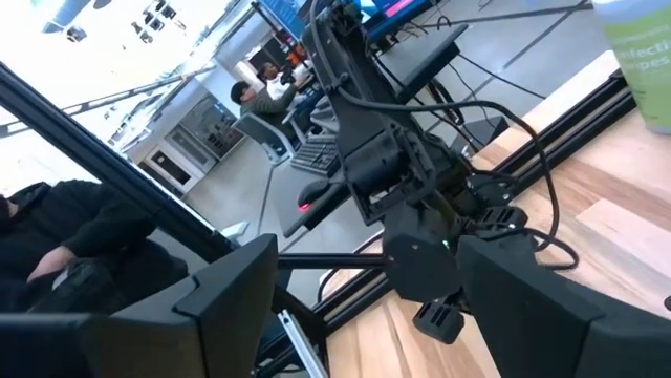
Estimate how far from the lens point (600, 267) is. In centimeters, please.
40.0 centimeters.
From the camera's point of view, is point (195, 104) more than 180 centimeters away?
Yes.
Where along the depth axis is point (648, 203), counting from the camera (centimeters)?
41.2 centimeters.
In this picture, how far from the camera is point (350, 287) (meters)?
0.671 meters.
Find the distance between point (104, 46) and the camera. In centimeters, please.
358.7 centimeters.
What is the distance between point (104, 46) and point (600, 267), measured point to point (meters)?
4.525 meters.
